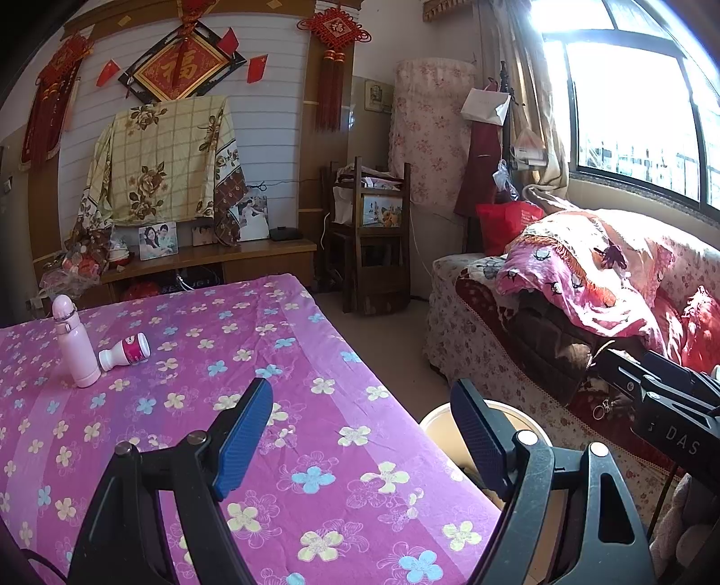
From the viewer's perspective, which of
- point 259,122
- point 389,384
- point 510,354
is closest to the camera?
point 510,354

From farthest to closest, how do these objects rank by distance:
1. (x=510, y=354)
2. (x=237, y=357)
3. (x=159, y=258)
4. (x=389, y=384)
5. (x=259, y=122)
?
(x=259, y=122) > (x=159, y=258) > (x=389, y=384) > (x=510, y=354) > (x=237, y=357)

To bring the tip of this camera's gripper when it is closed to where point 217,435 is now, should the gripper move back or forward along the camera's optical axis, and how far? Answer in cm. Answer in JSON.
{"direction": "back", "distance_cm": 5.8}

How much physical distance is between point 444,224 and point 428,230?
0.113 meters

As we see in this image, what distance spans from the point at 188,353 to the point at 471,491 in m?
0.508

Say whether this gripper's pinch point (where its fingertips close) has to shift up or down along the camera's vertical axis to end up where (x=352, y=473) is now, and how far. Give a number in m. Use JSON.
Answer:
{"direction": "down", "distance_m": 0.146}

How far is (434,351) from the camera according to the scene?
3.650ft

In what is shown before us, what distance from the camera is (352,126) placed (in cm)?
165.9

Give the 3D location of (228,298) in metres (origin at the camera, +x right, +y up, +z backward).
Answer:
(-0.356, 0.030, -0.695)

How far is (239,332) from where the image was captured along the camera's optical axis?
53.1cm

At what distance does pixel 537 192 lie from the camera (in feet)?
3.770

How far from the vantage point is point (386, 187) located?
58.92 inches

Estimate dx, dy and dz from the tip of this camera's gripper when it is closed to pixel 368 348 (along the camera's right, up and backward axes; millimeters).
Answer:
(43, -151, -1187)

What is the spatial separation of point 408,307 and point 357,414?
1455 millimetres

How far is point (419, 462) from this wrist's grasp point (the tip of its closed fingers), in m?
0.220

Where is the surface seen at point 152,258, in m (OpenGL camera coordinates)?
(-1.199, 0.291, -1.254)

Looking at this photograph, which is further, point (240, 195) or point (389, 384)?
point (240, 195)

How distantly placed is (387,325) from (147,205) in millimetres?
1588

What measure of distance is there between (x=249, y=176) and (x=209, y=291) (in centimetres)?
112.8

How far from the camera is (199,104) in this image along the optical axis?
3.449ft

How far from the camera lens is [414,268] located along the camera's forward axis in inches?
69.79

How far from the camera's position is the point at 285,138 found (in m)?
1.500

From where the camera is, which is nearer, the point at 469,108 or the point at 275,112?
the point at 469,108

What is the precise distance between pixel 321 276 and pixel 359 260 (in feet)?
1.598

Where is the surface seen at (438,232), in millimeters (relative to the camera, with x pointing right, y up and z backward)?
(507, 489, -1674)

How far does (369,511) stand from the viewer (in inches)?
8.73

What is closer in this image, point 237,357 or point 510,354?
point 237,357
